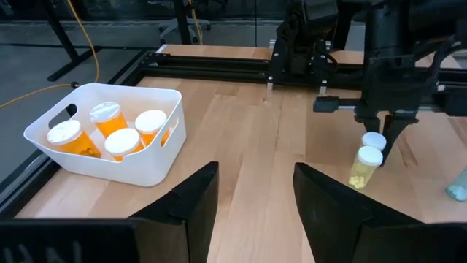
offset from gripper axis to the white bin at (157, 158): 11.5 cm to the left, 8.4 cm down
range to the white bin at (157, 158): 31.7 cm
